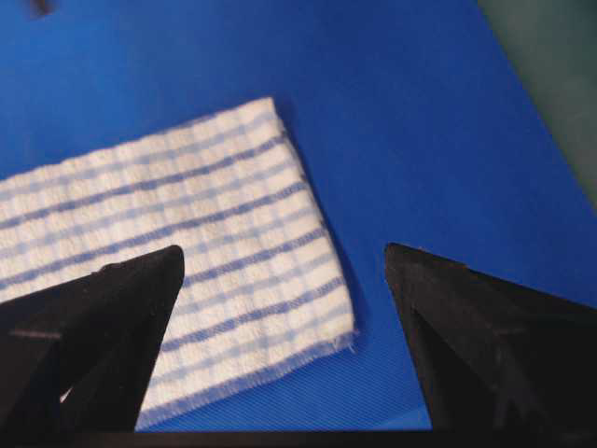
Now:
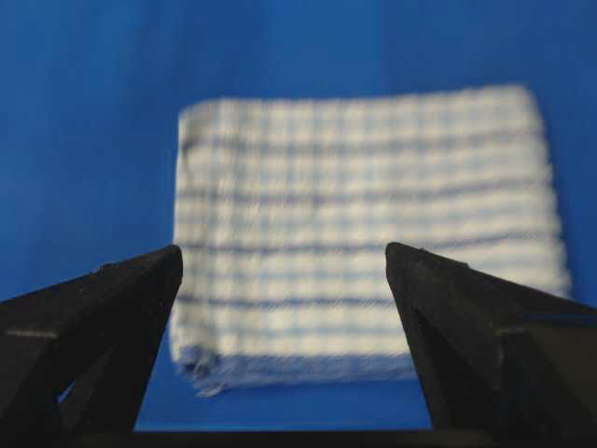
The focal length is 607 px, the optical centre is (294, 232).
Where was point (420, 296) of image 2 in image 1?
on the gripper
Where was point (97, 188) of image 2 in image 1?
out of view
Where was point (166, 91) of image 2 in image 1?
out of view
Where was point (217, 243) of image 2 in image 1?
out of view
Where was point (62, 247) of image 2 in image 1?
out of view
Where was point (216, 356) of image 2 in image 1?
out of view
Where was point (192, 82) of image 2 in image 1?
out of view
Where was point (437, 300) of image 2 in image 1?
on the gripper
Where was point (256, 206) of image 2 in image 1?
out of view
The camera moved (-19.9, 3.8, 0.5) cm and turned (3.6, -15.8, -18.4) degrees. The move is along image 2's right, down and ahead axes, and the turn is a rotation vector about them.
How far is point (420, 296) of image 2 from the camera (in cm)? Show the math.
In image 1: it moves with the camera, so can't triangulate
Depth by eye: about 13.1 cm
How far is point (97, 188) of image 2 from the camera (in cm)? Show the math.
In image 1: out of view, so can't triangulate
Depth by eye: about 31.8 cm
